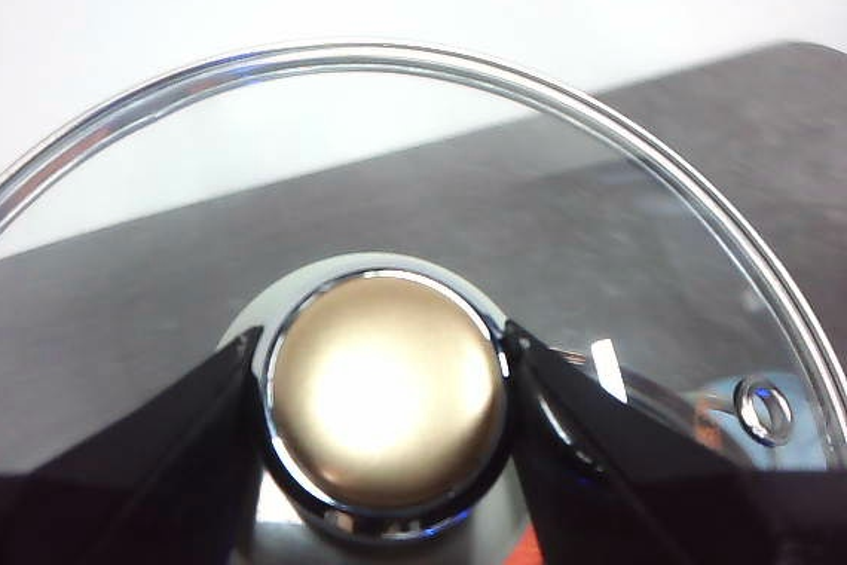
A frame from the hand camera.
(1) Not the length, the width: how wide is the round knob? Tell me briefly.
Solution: The width across the round knob works out to 34 mm.
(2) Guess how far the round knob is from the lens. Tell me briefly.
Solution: Looking through the camera, the round knob is about 97 mm away.
